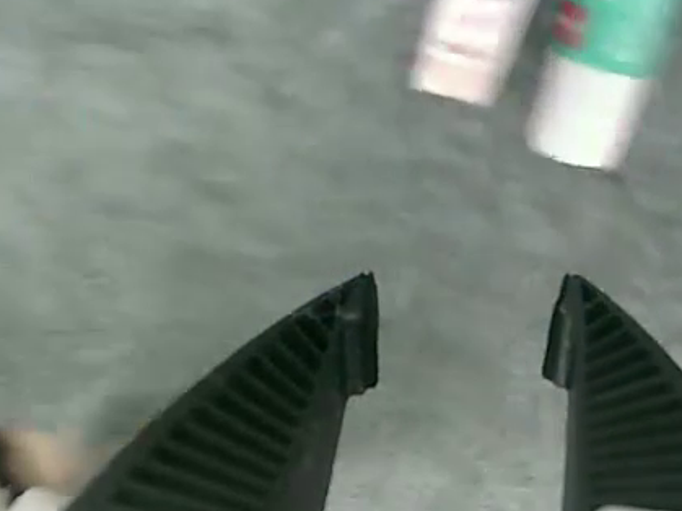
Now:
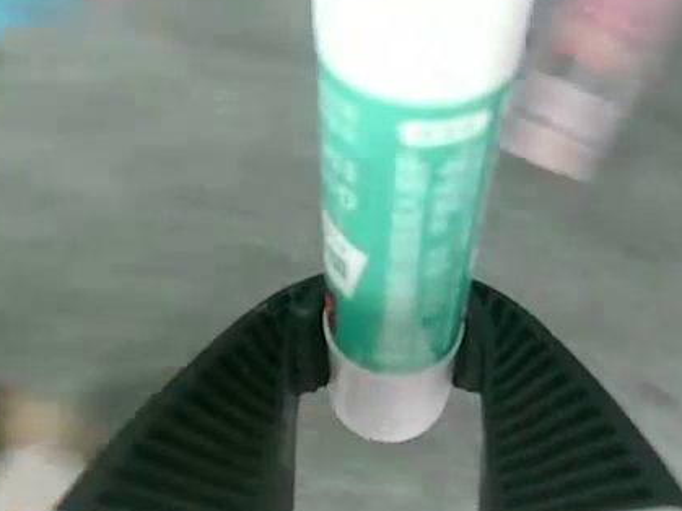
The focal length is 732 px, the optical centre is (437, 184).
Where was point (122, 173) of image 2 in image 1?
[45, 195]
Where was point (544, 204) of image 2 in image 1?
[510, 149]
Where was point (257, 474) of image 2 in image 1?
on the gripper
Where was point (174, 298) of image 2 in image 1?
[137, 313]
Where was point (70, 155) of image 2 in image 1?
out of view
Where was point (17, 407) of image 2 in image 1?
[23, 437]
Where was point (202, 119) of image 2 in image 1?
[106, 125]
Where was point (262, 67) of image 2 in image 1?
[151, 55]
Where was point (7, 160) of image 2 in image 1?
out of view
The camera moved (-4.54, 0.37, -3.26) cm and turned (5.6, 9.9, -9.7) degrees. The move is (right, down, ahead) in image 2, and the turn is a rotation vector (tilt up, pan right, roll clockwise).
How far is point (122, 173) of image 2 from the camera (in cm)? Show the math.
In image 1: (45, 195)
Lens distortion: small
Without the rotation = (45, 195) rotated by (-5.6, -9.9, 9.7) degrees = (-139, 186)
Shift in x = -139 − 122 = -261 px
Pixels from centre = -139 − 437 = -576 px
Depth = (focal length × move right − pixels from centre × move ahead) / shift = (732 × (-4.54) − (-576) × (-3.26)) / (-261) = (-3323.28 − 1877.76) / (-261) = -5201.04 / (-261) = 19.9 cm
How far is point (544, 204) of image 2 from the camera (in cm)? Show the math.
In image 1: (510, 149)
Lens distortion: small
Without the rotation = (510, 149) rotated by (-5.6, -9.9, 9.7) degrees = (382, 223)
Shift in x = 382 − 544 = -162 px
Pixels from centre = 382 − 437 = -55 px
Depth = (focal length × move right − pixels from centre × move ahead) / shift = (732 × (-4.54) − (-55) × (-3.26)) / (-162) = (-3323.28 − 179.3) / (-162) = -3502.58 / (-162) = 21.6 cm
